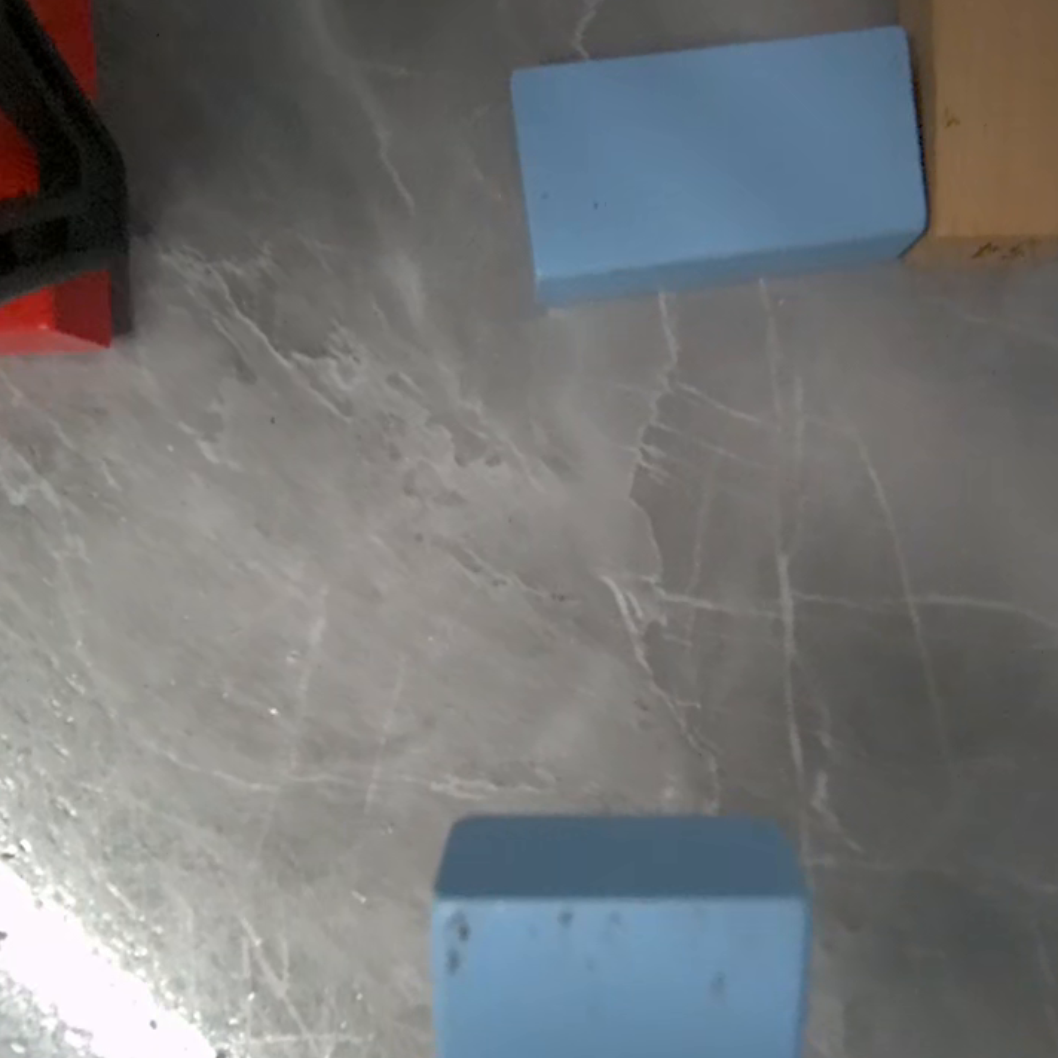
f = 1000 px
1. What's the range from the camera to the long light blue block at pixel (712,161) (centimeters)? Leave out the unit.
14.9
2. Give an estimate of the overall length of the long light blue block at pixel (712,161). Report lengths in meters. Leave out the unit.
0.060
